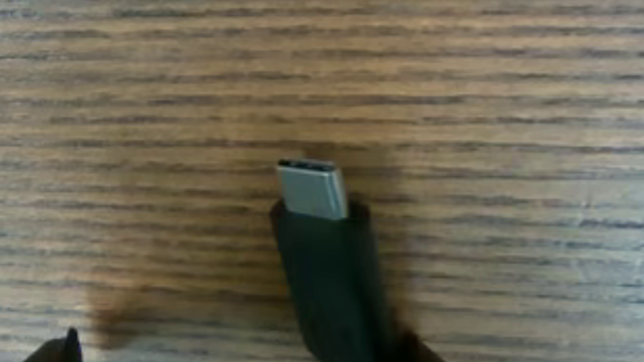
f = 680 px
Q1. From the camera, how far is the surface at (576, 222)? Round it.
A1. about 9 centimetres

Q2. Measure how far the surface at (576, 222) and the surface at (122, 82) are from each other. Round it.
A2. about 6 centimetres

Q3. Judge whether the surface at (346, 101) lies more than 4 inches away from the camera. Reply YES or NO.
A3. NO

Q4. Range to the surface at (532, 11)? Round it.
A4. about 7 centimetres

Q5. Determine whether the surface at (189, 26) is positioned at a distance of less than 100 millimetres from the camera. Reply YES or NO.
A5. YES

